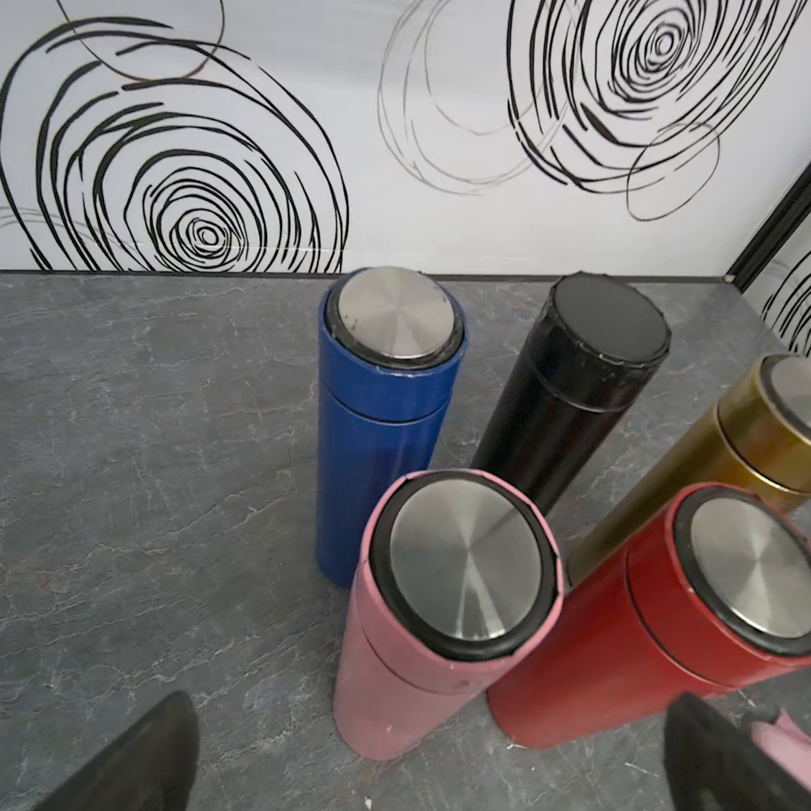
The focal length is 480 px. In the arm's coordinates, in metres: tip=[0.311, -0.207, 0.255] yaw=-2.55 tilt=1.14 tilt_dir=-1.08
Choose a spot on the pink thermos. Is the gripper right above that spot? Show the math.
Pink thermos: at (404, 672)
Going straight down, the gripper lands at: (338, 793)
Error right in the picture ≈ 0.004 m
Error up in the picture ≈ 0.018 m
Picture right, in the arm's axes = (cos(yaw), sin(yaw)) = (cos(-2.55), sin(-2.55)) = (-0.830, -0.558)
Picture up, in the arm's axes = (-sin(yaw), cos(yaw)) = (0.558, -0.830)
Move = error right × picture right + error up × picture up = 0.004 × (-0.830, -0.558) + 0.018 × (0.558, -0.830) = (0.007, -0.017) m
Goal = tip + move = (0.311, -0.207) + (0.007, -0.017) = (0.318, -0.224) m
Length of the move = √(0.007² + (-0.017)²) = 0.018 m
Lined up (within 0.02 m)? 0.018 < 0.02, so yes
